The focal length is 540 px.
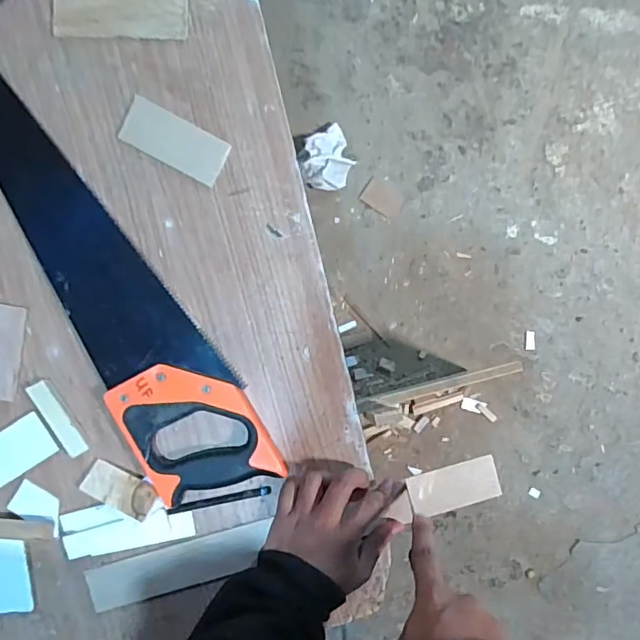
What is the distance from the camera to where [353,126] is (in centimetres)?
135.3

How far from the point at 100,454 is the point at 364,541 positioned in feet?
0.875

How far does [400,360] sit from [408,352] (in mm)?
29

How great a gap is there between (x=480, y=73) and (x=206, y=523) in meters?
1.242

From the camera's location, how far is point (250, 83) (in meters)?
0.568

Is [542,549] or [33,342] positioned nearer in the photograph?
[33,342]

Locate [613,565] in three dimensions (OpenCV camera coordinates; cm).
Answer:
(72.0, 59.9, 117.0)

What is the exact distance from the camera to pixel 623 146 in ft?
4.398

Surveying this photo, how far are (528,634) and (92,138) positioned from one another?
130.3cm

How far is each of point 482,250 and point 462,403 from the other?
366mm

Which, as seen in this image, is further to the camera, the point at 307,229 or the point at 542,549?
the point at 542,549

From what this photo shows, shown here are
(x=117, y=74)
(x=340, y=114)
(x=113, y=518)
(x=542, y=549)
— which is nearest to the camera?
(x=113, y=518)

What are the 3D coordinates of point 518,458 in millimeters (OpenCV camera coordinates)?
(486, 341, 1234)

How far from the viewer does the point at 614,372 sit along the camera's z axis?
49.47 inches

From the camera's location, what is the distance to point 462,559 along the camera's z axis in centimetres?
120.2

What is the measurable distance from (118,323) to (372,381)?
0.806m

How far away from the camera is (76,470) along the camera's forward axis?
20.43 inches

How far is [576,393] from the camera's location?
4.114 feet

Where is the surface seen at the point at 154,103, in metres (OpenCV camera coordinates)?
(-0.148, -0.189, 0.570)

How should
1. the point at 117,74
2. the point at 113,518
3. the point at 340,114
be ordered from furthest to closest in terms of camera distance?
the point at 340,114 → the point at 117,74 → the point at 113,518

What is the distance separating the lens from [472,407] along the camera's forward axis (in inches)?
48.83

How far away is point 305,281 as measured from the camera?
1.767 ft

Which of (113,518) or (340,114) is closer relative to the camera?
(113,518)
